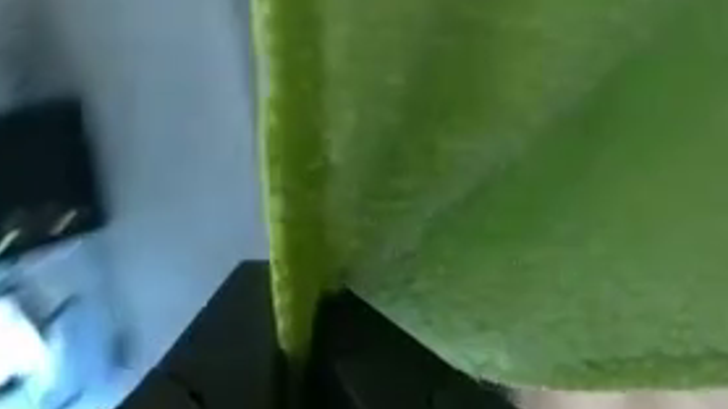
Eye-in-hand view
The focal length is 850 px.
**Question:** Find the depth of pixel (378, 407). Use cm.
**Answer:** 7.0 cm

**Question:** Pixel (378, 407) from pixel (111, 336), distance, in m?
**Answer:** 3.309 m

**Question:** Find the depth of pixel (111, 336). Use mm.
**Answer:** 3193 mm

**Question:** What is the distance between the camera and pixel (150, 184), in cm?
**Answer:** 265.6 cm

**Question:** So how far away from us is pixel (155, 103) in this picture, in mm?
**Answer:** 2493 mm

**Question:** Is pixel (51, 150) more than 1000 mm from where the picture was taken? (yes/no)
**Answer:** yes

